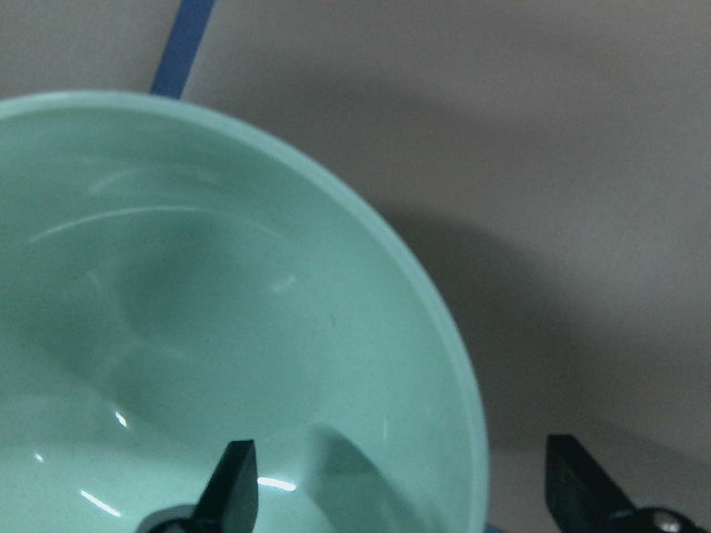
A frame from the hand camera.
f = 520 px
Input: Could you check if point (653, 369) is closer to the camera than 380mm? Return a boolean.
Output: True
Input: What distance separates point (237, 166) from the camera, in millimetres? Tell me briefly.
Output: Somewhere near 162mm.
Input: What's the camera depth reading for point (280, 249), in millimetres? Tell me briefly.
Output: 169mm or so.
Input: how far away is point (28, 31) from the camera in this shot
Use millimetres. Answer in a sentence.
Output: I'd estimate 164mm.
Input: Guess how far point (381, 108) is from the lens. Use millimetres. Tell me briefly.
Output: 159mm from the camera.
Input: What is the distance between point (653, 369) and point (371, 348), measured point to point, in millimetres? Tell me briefly.
Output: Roughly 91mm in a straight line.
